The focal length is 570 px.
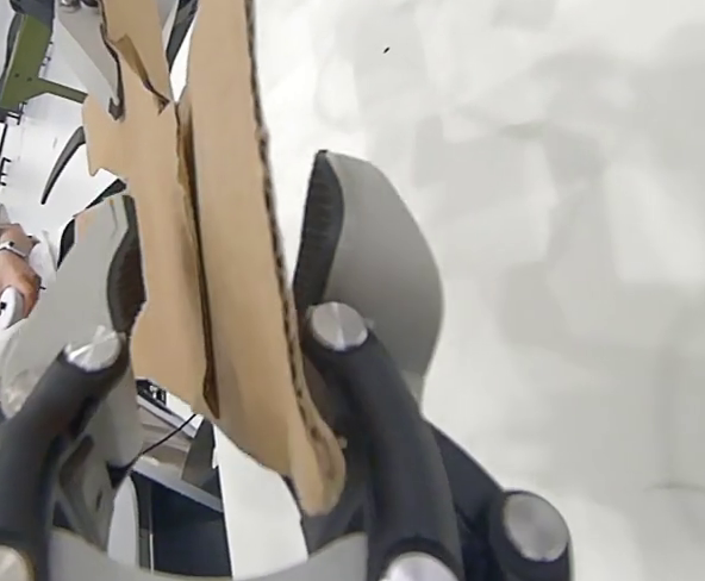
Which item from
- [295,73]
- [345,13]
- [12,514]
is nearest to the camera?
[12,514]

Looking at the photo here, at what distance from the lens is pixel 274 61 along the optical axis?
0.46 meters

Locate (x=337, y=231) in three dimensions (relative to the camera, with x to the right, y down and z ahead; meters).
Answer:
(-0.003, -0.011, 0.100)

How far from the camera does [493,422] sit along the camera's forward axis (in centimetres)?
26.2

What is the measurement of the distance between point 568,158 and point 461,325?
87mm

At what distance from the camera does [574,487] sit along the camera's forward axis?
0.23m

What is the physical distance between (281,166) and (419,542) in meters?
0.39

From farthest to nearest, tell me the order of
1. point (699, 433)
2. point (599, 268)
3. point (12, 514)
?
point (599, 268) → point (699, 433) → point (12, 514)

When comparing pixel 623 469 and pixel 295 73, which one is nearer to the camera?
pixel 623 469

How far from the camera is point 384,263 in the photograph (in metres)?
0.10

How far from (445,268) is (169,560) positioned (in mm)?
542

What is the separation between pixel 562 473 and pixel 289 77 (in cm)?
33.4

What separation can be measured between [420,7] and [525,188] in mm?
140

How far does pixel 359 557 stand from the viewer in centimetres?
7.0

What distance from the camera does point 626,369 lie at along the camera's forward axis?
220 mm

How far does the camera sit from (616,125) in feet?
0.76

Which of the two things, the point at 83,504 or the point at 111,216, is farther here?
the point at 111,216

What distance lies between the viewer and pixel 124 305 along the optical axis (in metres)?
0.10

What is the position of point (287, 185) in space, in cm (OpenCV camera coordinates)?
(-4.9, -8.0, 42.4)

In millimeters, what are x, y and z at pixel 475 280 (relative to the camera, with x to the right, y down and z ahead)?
(55, -6, 277)

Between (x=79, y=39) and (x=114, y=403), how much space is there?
0.18 meters

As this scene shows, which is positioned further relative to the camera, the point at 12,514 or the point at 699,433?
the point at 699,433

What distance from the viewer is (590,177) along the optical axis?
0.24 metres
